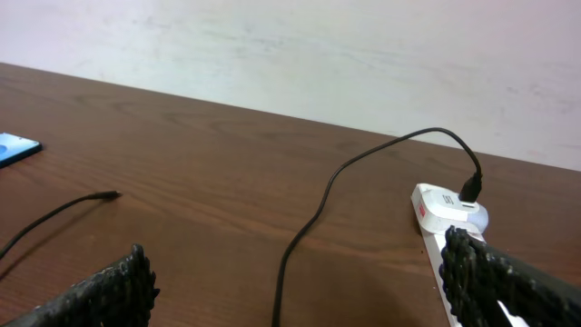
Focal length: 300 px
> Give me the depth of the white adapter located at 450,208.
31.5 cm
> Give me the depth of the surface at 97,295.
6.8 cm
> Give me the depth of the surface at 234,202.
37.4 cm
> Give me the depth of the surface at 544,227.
40.0 cm
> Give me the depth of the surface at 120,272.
7.8 cm
